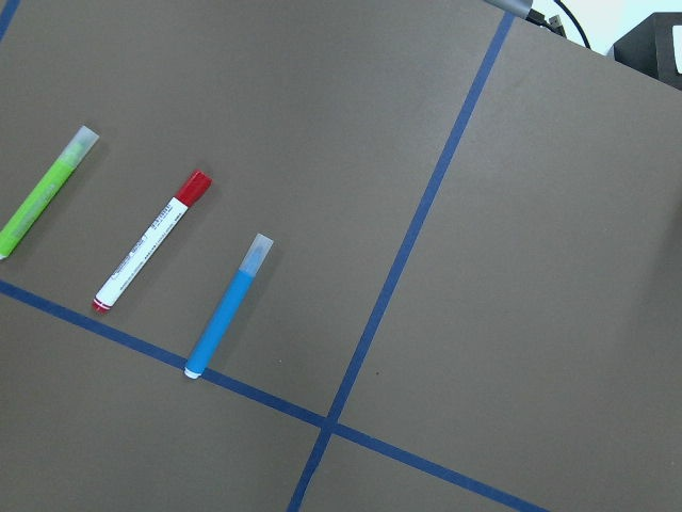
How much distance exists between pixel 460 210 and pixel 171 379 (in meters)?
0.29

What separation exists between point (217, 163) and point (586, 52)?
34.7 centimetres

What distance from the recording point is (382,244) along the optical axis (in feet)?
1.42

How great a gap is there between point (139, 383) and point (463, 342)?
281 millimetres

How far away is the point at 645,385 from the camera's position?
43.9 centimetres

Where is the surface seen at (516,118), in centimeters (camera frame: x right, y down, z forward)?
(15.7, -12.2, 44.2)

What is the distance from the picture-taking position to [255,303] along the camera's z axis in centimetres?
42.6

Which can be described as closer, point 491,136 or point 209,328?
point 209,328

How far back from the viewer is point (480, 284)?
17.14 inches

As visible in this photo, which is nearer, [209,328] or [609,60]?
[209,328]

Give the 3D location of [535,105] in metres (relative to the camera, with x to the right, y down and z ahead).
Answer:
(0.175, -0.134, 0.443)

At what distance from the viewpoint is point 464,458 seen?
42.9 centimetres

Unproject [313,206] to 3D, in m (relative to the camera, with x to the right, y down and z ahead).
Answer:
(-0.024, -0.042, 0.431)

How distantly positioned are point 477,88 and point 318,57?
0.477ft

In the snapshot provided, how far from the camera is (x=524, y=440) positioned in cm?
43.2

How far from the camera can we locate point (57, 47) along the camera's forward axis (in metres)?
0.42

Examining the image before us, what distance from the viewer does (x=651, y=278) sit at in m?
0.44

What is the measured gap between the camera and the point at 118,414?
1.365 feet

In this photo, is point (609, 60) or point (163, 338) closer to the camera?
point (163, 338)

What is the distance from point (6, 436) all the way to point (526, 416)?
1.460 ft

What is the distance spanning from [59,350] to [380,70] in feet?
1.21
